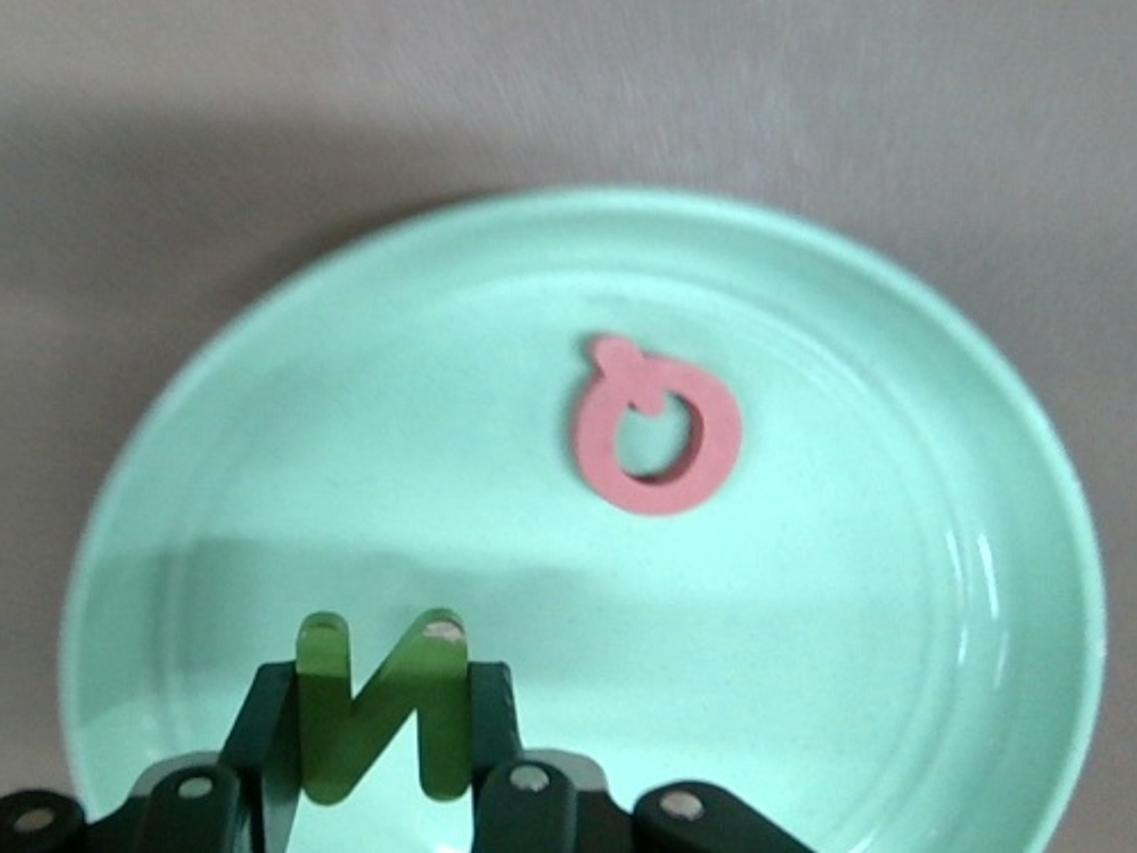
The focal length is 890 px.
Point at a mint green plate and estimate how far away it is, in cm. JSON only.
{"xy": [857, 642], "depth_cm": 18.8}
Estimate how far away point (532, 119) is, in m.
0.17
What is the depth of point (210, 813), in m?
0.11
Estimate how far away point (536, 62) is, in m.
0.16
